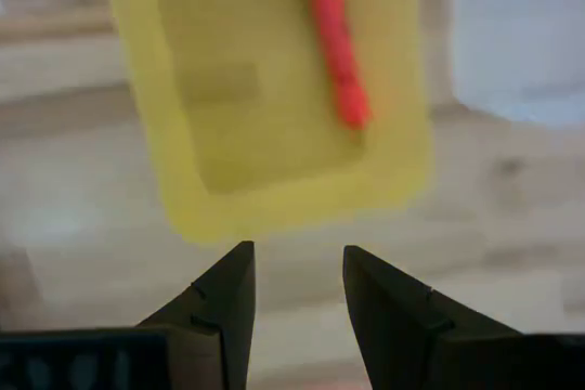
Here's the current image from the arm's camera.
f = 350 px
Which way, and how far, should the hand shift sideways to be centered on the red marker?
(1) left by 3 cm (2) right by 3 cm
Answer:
(2) right by 3 cm
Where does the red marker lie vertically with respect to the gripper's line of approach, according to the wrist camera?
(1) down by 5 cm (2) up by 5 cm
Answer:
(2) up by 5 cm
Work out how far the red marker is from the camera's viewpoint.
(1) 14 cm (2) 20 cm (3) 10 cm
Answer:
(2) 20 cm
